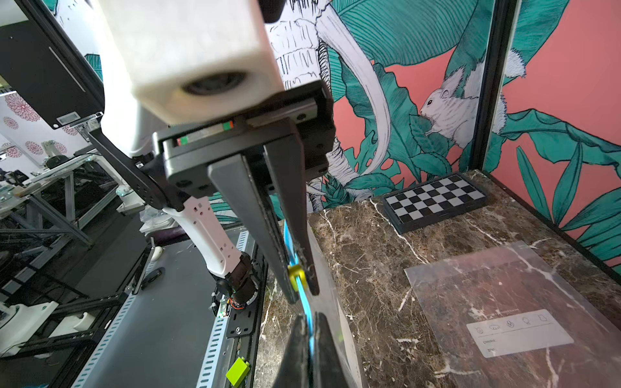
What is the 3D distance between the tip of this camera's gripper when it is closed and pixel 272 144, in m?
0.08

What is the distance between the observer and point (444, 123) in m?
0.66

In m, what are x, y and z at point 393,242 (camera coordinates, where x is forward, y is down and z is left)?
(0.591, 0.109, -0.234)

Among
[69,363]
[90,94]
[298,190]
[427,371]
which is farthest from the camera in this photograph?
[69,363]

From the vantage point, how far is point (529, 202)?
22.51 inches

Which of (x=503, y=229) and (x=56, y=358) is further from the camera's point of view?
(x=56, y=358)

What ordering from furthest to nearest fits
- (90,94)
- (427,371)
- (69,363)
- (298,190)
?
(69,363), (90,94), (427,371), (298,190)

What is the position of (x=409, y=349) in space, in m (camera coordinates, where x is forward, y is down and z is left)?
(0.410, 0.264, -0.192)

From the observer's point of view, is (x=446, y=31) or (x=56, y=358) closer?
(x=446, y=31)

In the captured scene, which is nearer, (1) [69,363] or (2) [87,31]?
(2) [87,31]

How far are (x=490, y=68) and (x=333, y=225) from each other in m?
0.58

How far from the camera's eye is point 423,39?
0.54m

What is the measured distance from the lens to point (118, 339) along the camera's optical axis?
613 mm

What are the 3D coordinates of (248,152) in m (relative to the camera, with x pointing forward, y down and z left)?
(0.114, -0.023, 0.031)

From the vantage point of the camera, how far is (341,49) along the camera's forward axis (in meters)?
0.55

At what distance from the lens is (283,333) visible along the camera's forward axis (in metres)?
0.50

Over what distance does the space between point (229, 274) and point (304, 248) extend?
439 millimetres

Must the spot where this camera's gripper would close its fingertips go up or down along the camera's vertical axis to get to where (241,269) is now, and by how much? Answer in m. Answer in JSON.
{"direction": "down", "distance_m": 0.104}

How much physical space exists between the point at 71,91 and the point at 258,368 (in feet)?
2.59

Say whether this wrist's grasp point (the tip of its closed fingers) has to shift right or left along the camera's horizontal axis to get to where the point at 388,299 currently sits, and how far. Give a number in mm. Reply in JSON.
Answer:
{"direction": "right", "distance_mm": 180}

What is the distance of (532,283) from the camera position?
43.1 centimetres

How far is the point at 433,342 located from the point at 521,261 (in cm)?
26.3

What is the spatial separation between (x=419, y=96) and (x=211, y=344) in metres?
0.82

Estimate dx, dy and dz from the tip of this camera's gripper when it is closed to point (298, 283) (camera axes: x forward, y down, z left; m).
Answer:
(0.019, -0.009, 0.005)

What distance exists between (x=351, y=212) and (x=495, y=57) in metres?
0.53

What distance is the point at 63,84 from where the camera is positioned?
1.808 ft

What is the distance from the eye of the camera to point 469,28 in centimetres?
53.5
